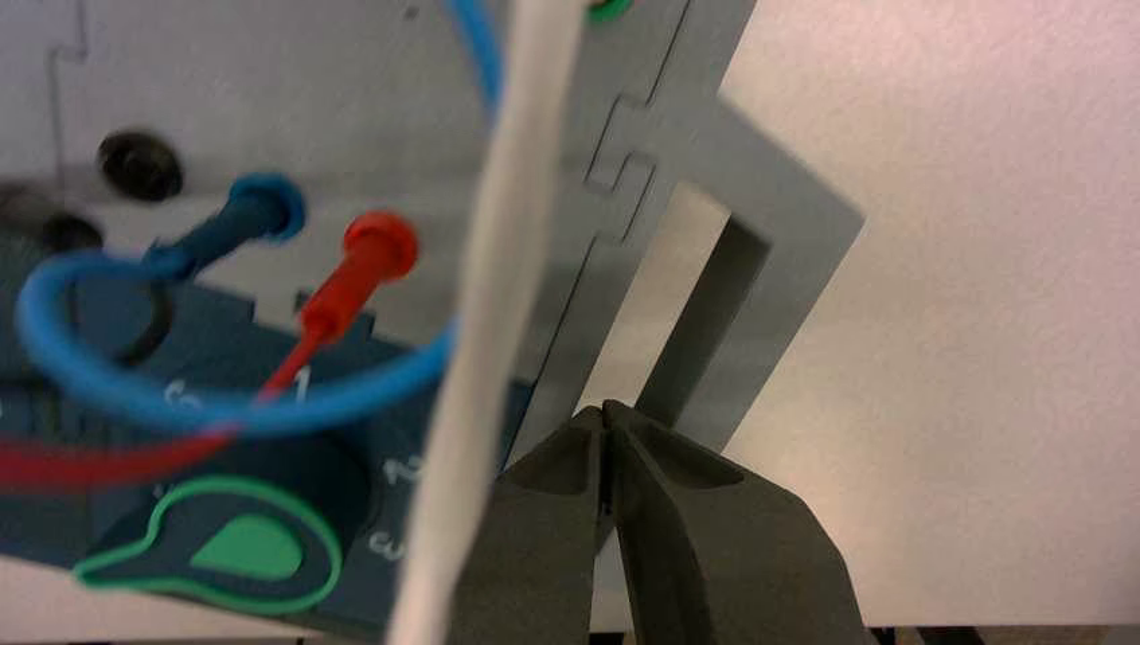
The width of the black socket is 0.017 m.
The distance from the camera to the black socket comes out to 0.116 m.
